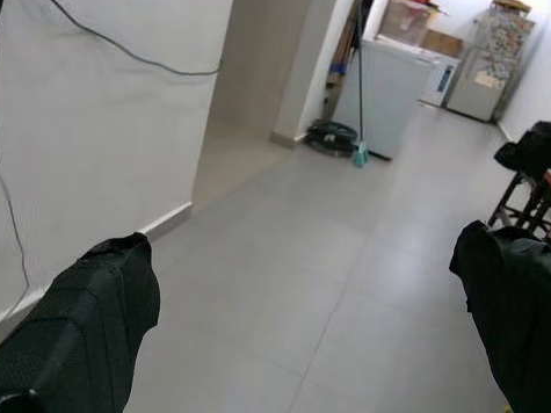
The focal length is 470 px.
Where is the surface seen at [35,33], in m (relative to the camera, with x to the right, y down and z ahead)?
(-0.441, -0.318, 0.851)

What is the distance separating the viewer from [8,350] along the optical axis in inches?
2.44

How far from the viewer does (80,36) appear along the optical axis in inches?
37.58

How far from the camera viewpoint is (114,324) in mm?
81

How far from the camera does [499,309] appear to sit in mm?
87

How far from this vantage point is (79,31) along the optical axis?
95.0 centimetres

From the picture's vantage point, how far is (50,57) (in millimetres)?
907

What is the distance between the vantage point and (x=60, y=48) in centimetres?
92.0

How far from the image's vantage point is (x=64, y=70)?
95.2cm

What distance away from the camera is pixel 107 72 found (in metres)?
1.07
